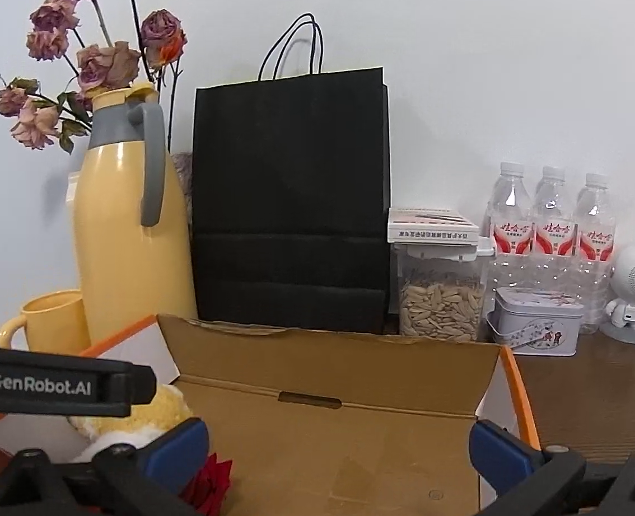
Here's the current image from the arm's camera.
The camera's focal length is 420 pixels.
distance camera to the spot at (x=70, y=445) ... 0.25 m
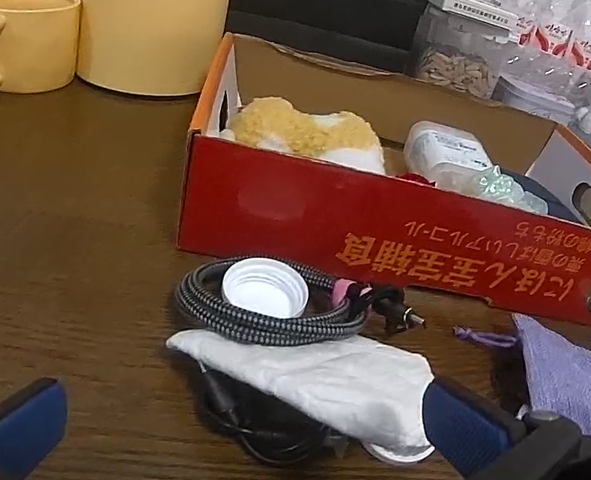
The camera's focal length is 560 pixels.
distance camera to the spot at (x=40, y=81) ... 0.44 m
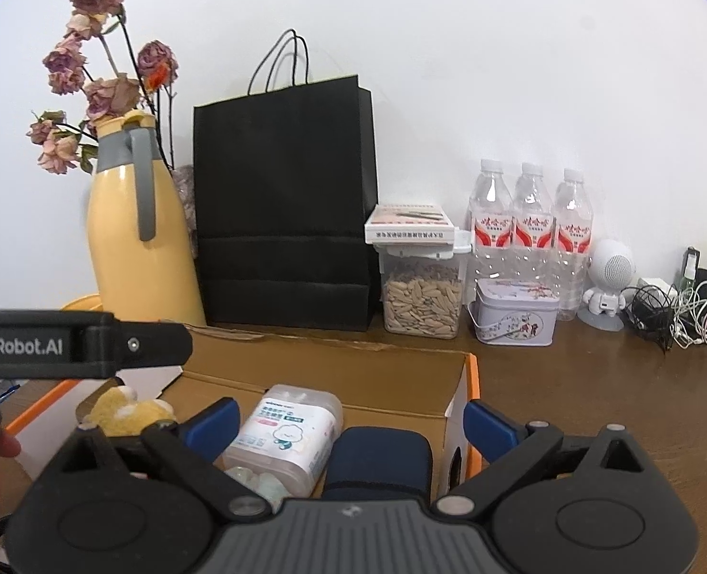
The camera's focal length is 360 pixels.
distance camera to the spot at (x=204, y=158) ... 0.45 m
